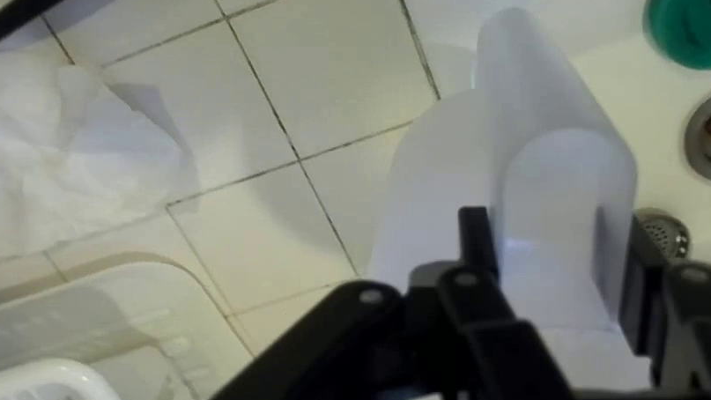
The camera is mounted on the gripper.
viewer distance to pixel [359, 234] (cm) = 50.3
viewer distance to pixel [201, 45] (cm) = 44.0
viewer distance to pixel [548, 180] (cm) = 14.6
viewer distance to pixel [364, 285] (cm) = 12.3
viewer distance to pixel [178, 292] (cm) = 54.4
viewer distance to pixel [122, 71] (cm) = 45.7
